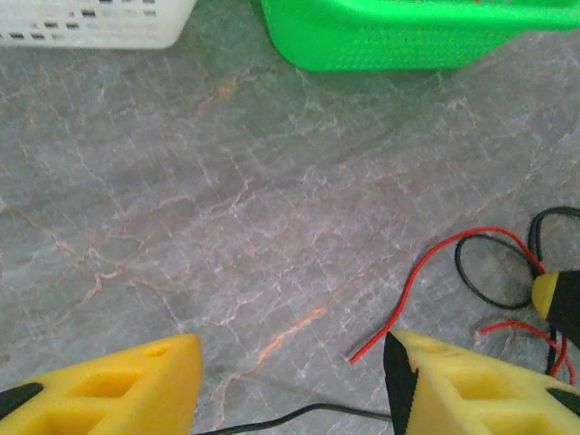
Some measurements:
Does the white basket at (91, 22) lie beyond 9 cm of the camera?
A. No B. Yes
B
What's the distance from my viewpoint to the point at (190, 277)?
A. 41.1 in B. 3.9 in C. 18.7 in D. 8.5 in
D
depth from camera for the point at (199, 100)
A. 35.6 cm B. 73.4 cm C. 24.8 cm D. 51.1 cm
C
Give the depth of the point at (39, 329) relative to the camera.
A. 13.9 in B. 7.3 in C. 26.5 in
B
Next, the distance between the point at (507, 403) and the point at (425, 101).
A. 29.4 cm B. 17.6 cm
A
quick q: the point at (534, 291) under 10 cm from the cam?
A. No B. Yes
A
